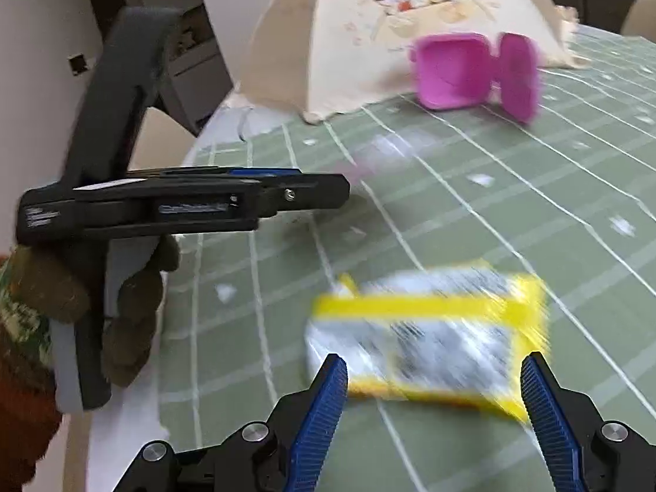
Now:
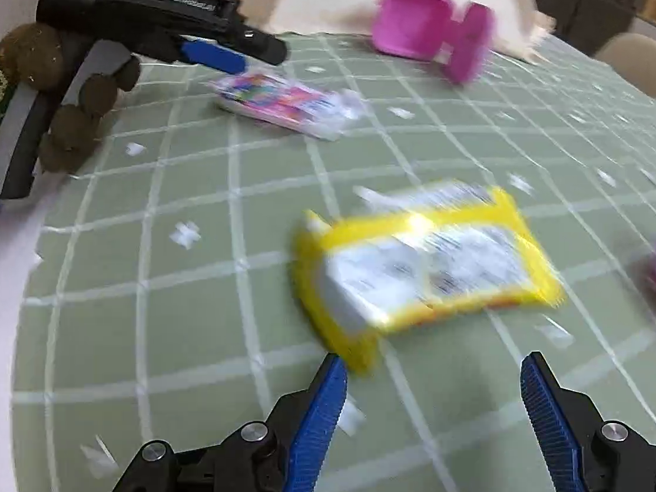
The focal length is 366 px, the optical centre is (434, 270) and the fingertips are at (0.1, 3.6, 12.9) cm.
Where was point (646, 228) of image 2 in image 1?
out of view
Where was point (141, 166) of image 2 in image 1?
[239, 310]
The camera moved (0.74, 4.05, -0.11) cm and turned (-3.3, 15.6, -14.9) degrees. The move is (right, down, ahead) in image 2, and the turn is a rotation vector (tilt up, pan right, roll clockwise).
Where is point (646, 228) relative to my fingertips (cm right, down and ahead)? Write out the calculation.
In image 1: out of view, so can't triangulate
Estimated depth ≈ 24.2 cm
Right of the camera ≈ 16.1 cm
Down from the camera ≈ -3.2 cm
Offset = (right, down, depth) - fingertips = (16.1, -3.2, 24.2) - (0.1, 3.6, 12.9) = (16.0, -6.8, 11.3) cm
Would the fingertips close on that exact spot? no
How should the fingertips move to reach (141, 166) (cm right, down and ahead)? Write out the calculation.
In image 1: (239, 310)
Lens distortion: too large to triangulate
Estimated depth ≈ 16.6 cm
Right of the camera ≈ -18.2 cm
Down from the camera ≈ -6.5 cm
Offset = (right, down, depth) - fingertips = (-18.2, -6.5, 16.6) - (0.1, 3.6, 12.9) = (-18.3, -10.1, 3.7) cm
Would the fingertips close on that exact spot? no
